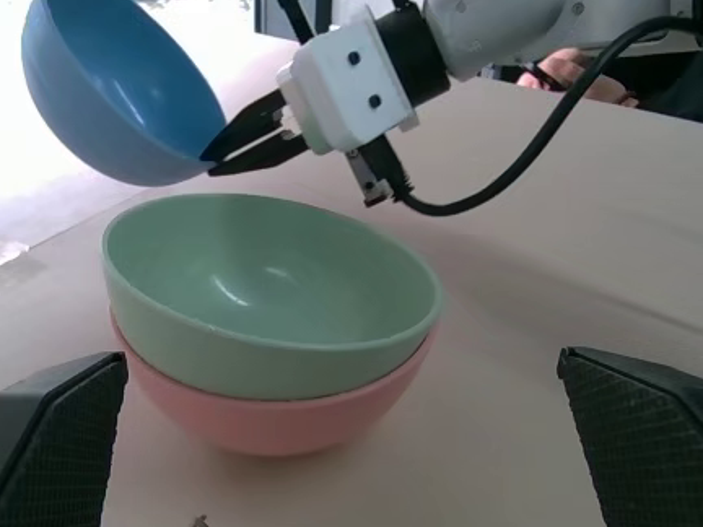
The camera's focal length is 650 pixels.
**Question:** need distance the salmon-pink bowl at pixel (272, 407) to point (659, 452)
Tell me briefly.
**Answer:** Estimated: 0.141m.

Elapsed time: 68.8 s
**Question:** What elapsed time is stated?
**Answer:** 68.8 s

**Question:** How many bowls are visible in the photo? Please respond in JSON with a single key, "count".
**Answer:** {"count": 3}

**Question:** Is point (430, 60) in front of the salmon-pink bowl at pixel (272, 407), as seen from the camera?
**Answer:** no

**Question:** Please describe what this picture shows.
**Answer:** A robotic arm holds a tilted blue bowl near a green bowl nested inside a pink bowl on a light-coloured table, with dark gripper fingers visible at the lower edges of the view.

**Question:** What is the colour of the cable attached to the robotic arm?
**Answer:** Black

